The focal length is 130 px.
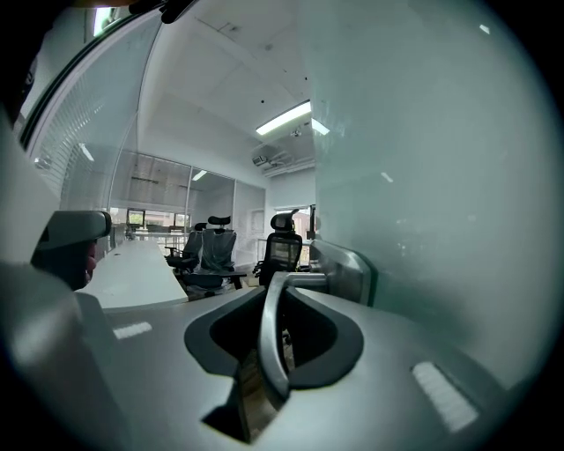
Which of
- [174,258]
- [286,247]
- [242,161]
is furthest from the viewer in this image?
[242,161]

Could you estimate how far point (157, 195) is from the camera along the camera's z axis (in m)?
2.23

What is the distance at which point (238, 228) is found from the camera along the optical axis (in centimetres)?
381.1

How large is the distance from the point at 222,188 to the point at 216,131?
1588 mm

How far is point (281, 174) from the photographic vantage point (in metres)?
4.46

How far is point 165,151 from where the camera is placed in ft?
7.04

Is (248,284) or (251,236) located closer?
(248,284)

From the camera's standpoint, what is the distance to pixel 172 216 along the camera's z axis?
8.187ft

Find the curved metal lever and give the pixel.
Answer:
[269, 325]

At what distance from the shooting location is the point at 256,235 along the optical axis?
4360mm

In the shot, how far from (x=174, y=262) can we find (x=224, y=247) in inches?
48.18

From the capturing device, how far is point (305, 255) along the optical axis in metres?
3.95

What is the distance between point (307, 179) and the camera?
3891 millimetres

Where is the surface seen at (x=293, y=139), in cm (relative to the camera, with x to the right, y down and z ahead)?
(39.3, -252.7, 363.9)

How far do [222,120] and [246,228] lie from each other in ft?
10.64

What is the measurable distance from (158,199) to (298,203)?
3713 millimetres

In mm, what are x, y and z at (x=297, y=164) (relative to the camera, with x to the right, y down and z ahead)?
(513, -1738, 3727)

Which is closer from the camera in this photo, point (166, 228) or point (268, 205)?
point (166, 228)
